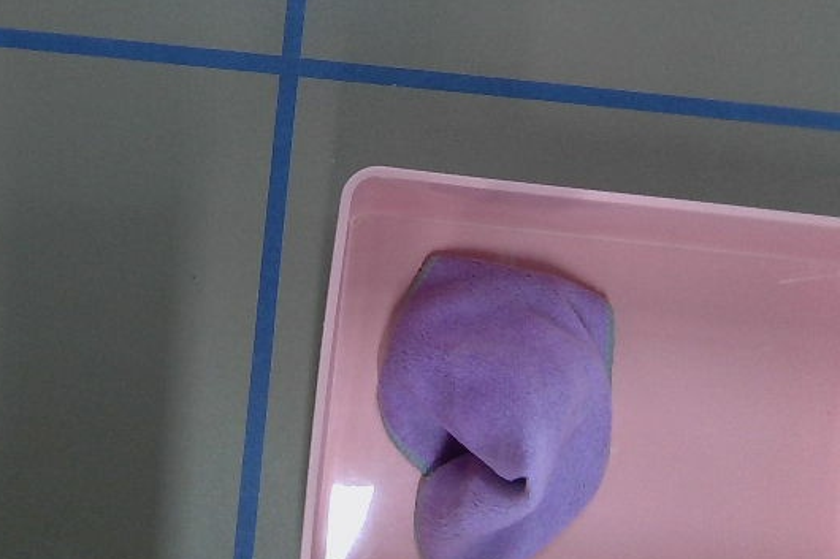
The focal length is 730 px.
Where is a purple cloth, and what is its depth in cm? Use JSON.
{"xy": [496, 366], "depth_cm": 32.2}
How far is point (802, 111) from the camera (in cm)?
40.4
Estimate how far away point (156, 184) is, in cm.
38.9
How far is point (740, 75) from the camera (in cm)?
40.4
